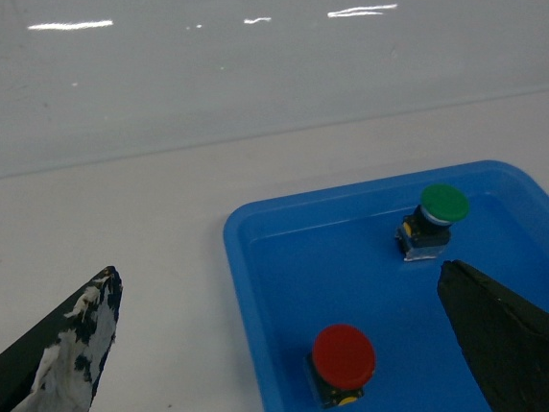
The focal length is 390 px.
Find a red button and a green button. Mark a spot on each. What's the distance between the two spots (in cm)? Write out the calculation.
Red button: pixel (343, 351), depth ~ 23.7 cm
Green button: pixel (445, 203), depth ~ 31.7 cm
Difference across the image ~ 13.5 cm
Depth difference = 31.7 - 23.7 = 8.0 cm
Total distance = sqrt(difference across the image**2 + depth difference**2) = sqrt(13.5**2 + 8.0**2) = 15.7 cm
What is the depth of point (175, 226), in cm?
39.2
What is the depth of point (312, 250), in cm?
37.2
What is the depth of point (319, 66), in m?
0.479
